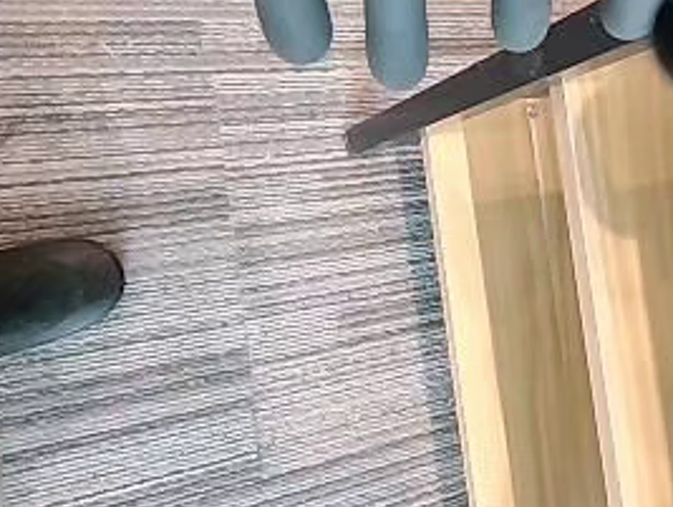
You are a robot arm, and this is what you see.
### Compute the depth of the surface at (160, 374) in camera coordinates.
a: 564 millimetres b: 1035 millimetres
a

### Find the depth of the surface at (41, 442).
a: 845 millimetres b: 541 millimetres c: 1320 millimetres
b

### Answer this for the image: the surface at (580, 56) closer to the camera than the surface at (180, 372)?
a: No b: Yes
b

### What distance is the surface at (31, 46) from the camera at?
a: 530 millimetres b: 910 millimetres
a

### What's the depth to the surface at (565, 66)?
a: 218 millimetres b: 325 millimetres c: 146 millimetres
b

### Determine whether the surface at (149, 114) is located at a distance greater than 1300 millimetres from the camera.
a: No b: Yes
a

